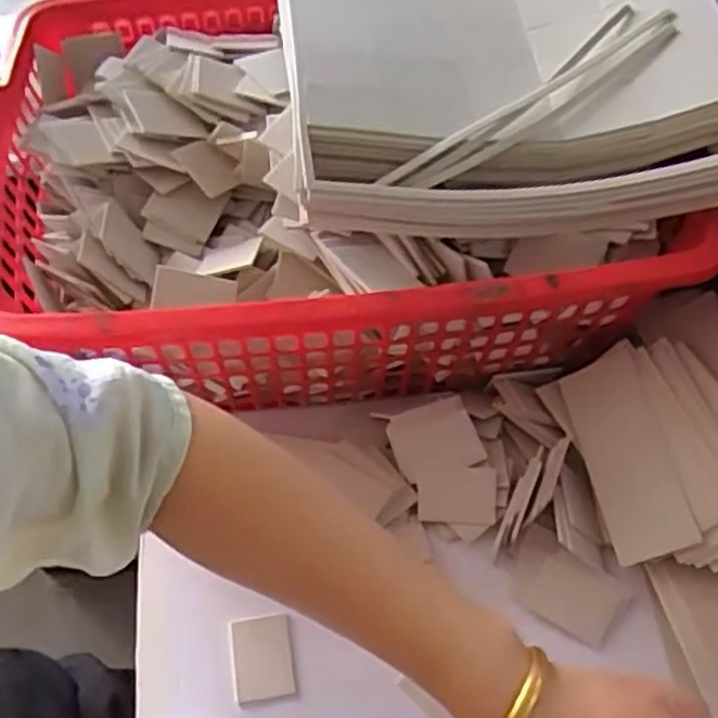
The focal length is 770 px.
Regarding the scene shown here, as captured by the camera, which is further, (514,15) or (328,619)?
(514,15)

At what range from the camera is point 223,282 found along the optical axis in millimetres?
524

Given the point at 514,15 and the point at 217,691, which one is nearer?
the point at 217,691

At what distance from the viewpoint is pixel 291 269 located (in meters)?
0.56

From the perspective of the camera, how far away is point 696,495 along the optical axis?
48.1 centimetres

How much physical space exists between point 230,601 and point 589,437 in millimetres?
267

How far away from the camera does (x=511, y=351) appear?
548 mm

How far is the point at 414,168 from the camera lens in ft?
1.58

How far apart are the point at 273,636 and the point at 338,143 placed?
315 millimetres

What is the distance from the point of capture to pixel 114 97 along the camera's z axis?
57.8cm

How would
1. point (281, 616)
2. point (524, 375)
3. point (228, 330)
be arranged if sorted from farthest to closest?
point (524, 375), point (281, 616), point (228, 330)

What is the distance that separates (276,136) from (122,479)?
0.907 feet

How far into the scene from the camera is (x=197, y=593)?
499mm

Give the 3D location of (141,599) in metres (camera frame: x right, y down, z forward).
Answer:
(-0.140, 0.156, 0.487)

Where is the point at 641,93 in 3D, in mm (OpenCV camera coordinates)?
(177, -165, 504)

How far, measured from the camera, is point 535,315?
506 mm

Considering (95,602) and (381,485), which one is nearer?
(381,485)

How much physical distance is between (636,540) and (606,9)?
34.8cm

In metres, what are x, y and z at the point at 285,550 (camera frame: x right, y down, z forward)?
(-0.035, 0.091, 0.360)

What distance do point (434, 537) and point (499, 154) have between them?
25.7 cm

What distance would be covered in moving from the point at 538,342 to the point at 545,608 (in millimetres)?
182

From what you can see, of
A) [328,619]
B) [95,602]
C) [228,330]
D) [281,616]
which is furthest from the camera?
[95,602]

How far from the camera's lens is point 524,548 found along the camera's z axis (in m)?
0.52
